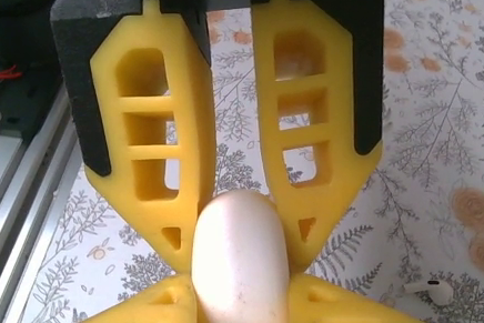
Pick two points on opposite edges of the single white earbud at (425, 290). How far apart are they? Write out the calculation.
Actual span ~ 3.1 cm
Opposite edges: (404, 287), (452, 294)
Apparent span = sqrt((452 - 404)**2 + (294 - 287)**2) = 49 px
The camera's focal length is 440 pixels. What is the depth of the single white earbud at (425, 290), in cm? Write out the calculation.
Distance from the camera = focal length * actual span / apparent span = 440 * 3.1 / 49 = 27.8 cm
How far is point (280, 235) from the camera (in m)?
0.090
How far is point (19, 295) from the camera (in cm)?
28.2
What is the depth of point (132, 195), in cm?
9.5
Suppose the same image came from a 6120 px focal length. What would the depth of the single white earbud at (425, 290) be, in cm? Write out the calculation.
Distance from the camera = focal length * actual span / apparent span = 6120 * 3.1 / 49 = 387.2 cm
